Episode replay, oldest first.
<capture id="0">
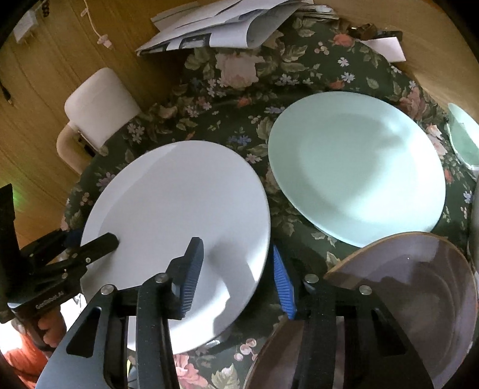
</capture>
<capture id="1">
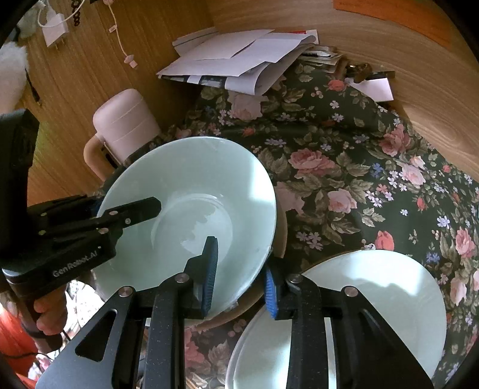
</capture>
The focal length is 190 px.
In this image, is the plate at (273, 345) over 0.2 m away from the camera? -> no
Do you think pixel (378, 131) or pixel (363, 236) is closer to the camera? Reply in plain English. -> I'd say pixel (363, 236).
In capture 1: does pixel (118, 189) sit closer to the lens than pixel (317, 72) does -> yes
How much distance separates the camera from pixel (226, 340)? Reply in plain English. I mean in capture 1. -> It's roughly 0.122 m from the lens.
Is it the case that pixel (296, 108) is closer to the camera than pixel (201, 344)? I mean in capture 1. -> no
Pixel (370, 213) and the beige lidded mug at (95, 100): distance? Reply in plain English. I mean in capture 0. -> approx 0.283 m
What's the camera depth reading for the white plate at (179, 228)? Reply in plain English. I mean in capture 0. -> It's roughly 0.149 m from the lens.
